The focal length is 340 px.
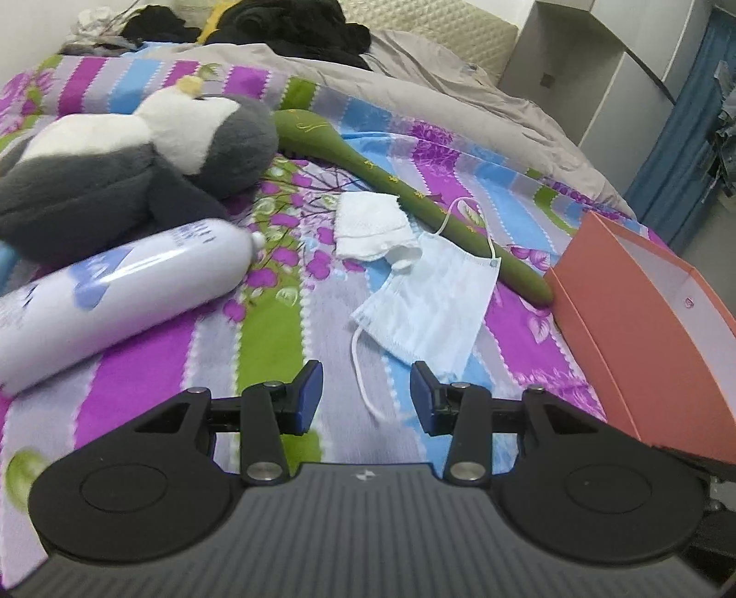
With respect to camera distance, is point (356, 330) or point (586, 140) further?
point (586, 140)

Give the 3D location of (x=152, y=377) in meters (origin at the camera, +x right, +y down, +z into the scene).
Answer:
(-0.136, 0.056, 0.182)

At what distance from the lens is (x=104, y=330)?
0.16 m

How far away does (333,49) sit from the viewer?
72.0 centimetres

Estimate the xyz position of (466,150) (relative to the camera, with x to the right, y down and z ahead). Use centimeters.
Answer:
(17.7, -24.6, 56.3)

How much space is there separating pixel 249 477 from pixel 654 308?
31.8 cm

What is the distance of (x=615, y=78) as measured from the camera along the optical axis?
126.4cm

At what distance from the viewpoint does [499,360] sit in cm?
28.1

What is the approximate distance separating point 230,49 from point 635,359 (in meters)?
0.74

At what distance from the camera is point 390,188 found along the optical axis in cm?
40.4

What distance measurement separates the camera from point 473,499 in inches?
2.00

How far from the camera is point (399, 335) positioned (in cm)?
25.9

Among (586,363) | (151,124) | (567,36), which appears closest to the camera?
(151,124)

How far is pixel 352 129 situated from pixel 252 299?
380mm

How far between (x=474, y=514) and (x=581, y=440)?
34mm

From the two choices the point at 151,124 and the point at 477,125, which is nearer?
the point at 151,124

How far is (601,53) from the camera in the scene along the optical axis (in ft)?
4.24

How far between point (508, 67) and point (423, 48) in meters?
1.19

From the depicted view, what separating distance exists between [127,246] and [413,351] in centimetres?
21.6

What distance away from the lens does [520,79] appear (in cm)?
169.1

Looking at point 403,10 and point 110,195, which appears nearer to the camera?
point 110,195

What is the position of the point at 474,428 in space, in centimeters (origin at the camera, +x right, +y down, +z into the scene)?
(2.7, 3.5, 7.8)

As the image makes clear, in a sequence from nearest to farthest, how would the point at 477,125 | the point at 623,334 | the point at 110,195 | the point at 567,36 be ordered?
the point at 110,195, the point at 623,334, the point at 477,125, the point at 567,36
